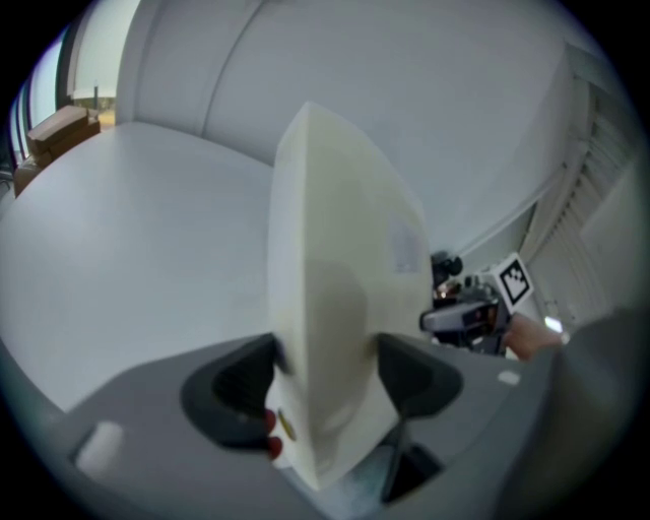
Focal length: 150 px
Operator: Between point (450, 320) and the folder at (340, 306), which is at greater depth?
Robot: point (450, 320)
Operator: what is distance of point (316, 190) to the camera
I need it in metres. Round it.
Robot: 0.07
Operator: How far from point (450, 320) is the folder at (340, 306)? I need it in metres. Round it.
Robot: 0.17
Operator: Please tell me the depth of point (228, 266) as seen from the camera. I need it in metres. Round it.
Robot: 0.21
Operator: Measure how far point (303, 127) and point (204, 167) are from each other. I need it in metres. Round it.
Robot: 0.36
Operator: the depth at point (204, 167)? I need it in metres. Round it.
Robot: 0.27
Operator: Depth to point (431, 184), please. I need it in metres. Round it.
Robot: 0.61
